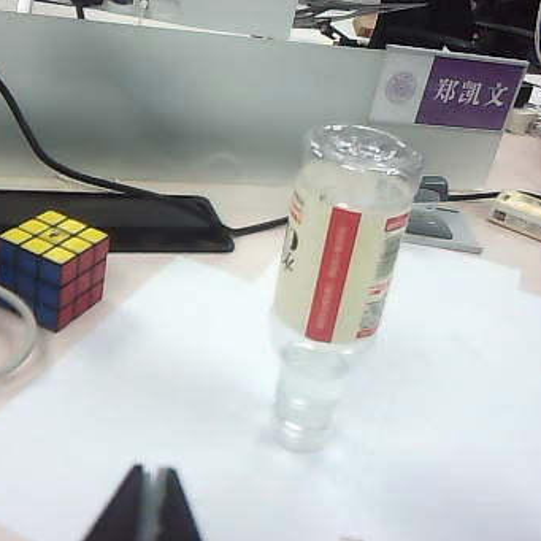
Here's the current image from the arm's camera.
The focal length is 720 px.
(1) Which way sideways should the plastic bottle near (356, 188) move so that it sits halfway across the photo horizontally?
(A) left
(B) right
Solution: A
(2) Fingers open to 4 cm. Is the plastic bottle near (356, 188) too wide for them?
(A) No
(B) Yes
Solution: B
